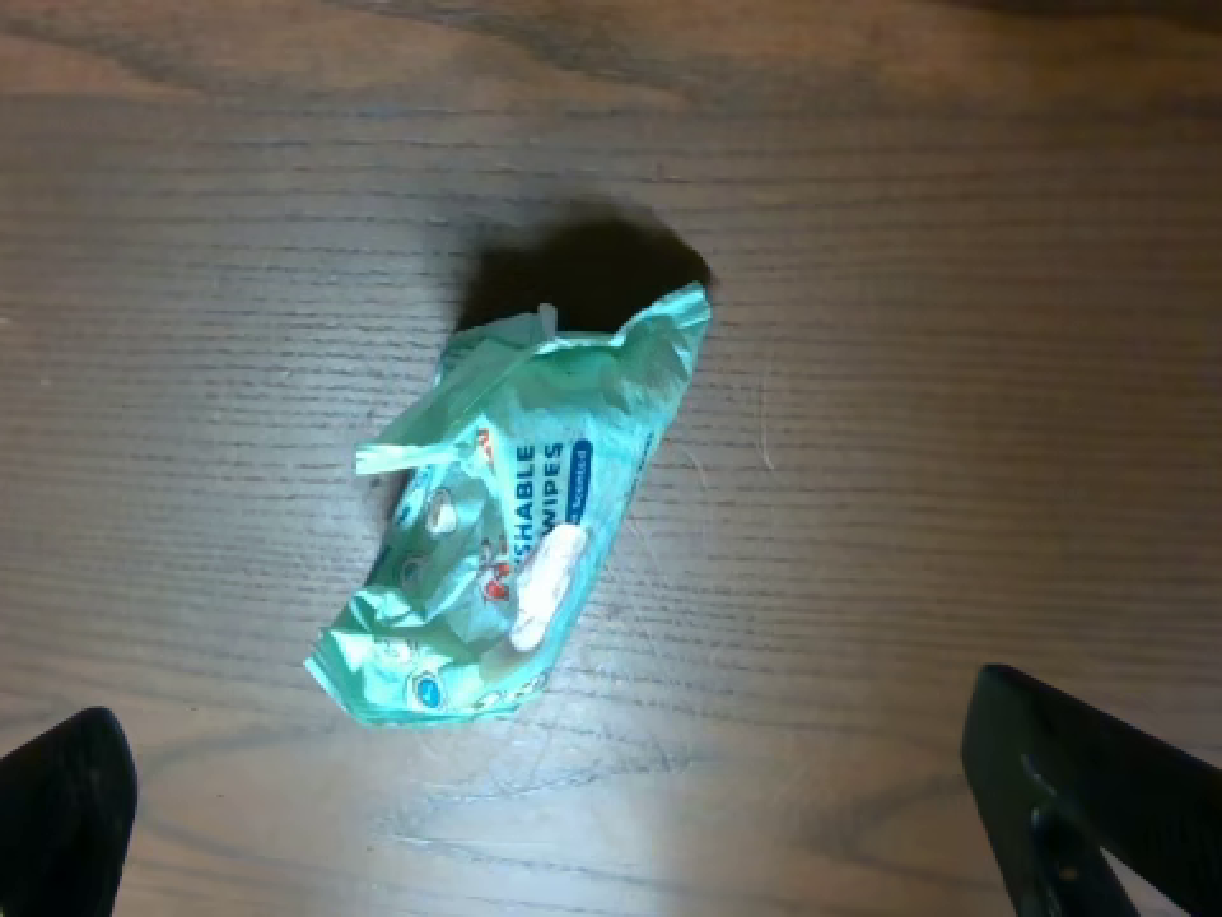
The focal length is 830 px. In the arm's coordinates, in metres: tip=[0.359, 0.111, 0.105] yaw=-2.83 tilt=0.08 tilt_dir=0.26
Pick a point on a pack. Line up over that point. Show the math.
Pack: pixel (507, 523)
Where the gripper would land: (553, 486)
Offset right in the picture ≈ -0.009 m
Offset up in the picture ≈ -0.008 m
Picture right, in the arm's axes = (cos(yaw), sin(yaw)) = (cos(-2.83), sin(-2.83)) = (-0.952, -0.307)
Picture up, in the arm's axes = (-sin(yaw), cos(yaw)) = (0.307, -0.952)
Move = offset right × picture right + offset up × picture up = -0.009 × (-0.952, -0.307) + (-0.008) × (0.307, -0.952) = (0.006, 0.010) m
Goal = tip + move = (0.359, 0.111) + (0.006, 0.010) = (0.365, 0.121) m
Distance to move = √(0.006² + 0.010²) = 0.012 m
Already lined up (within 0.02 m)? 0.012 < 0.02, so yes
